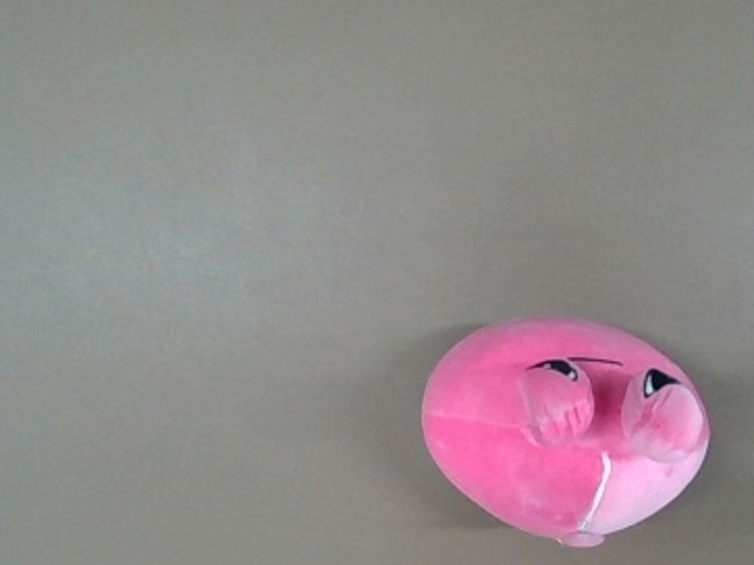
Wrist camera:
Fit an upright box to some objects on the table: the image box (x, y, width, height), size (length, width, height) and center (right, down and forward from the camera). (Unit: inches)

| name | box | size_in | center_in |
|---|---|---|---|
| pink plush toy | [422, 318, 288, 228] | [5.9, 5.8, 7.1] | [4.5, 3.6, 20.3] |

